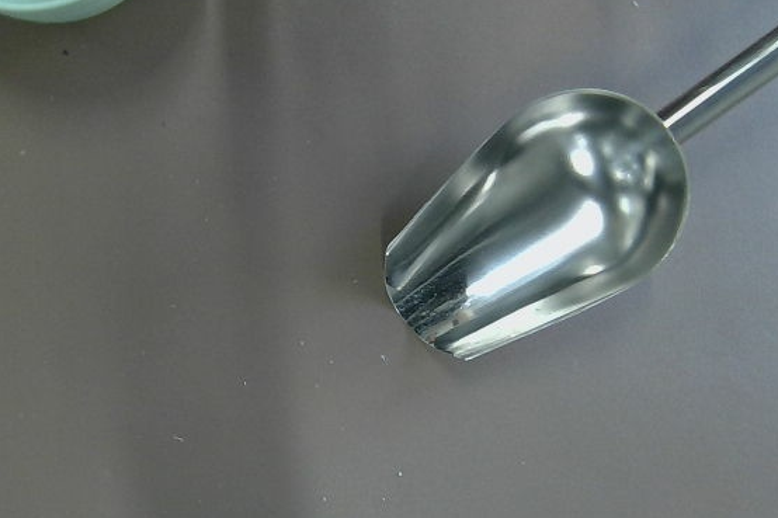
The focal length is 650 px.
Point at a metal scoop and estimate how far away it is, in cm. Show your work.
Pixel: (565, 208)
Edges: (533, 103), (666, 253)
Apparent span = √((666 − 533)² + (253 − 103)²) = 200 px
Actual span ≈ 9.3 cm
Depth = focal length × actual span / apparent span = 650 × 9.3 / 200 = 30.2 cm
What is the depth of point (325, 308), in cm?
34.5
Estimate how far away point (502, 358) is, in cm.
34.3
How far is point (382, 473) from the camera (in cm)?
34.7
